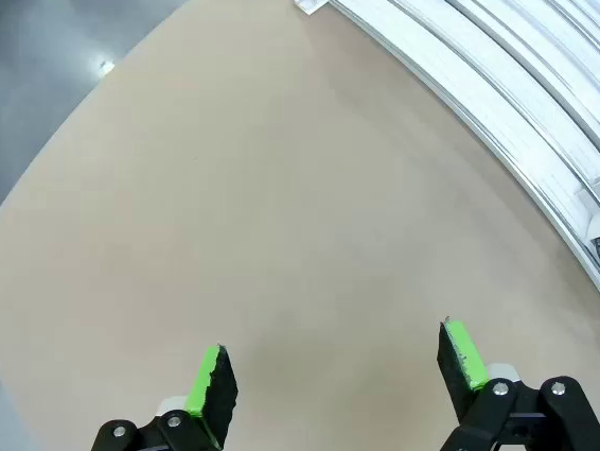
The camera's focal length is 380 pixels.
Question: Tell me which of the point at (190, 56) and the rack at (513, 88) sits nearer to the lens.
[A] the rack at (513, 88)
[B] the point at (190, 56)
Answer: [A] the rack at (513, 88)

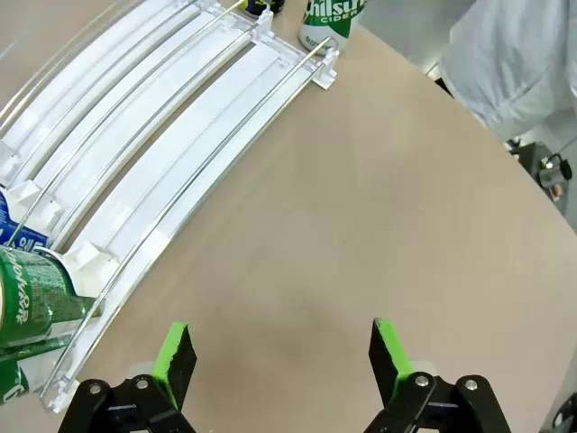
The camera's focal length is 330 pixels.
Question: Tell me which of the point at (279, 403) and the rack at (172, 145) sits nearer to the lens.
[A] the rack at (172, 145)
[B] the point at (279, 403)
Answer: [B] the point at (279, 403)

